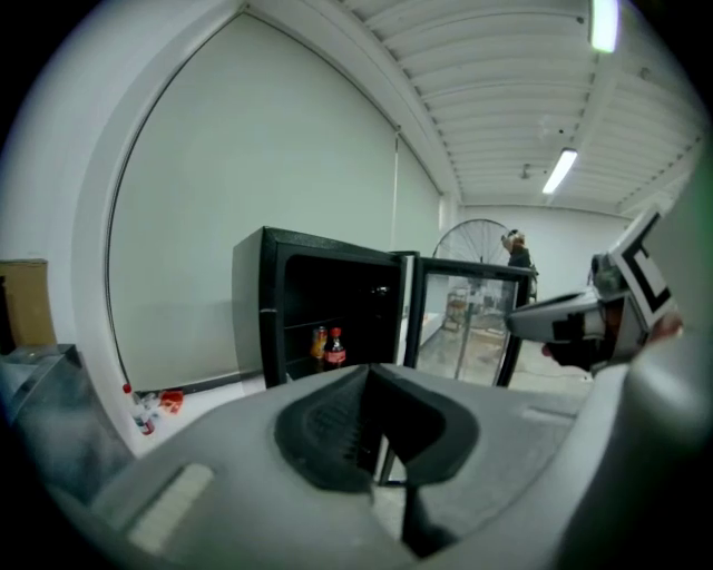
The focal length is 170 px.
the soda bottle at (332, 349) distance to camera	0.46 m
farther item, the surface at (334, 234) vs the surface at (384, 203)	the surface at (384, 203)
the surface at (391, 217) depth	1.55 m
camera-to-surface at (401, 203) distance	1.69 m
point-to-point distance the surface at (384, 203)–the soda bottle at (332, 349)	1.36 m
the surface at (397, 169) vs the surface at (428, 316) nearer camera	the surface at (428, 316)
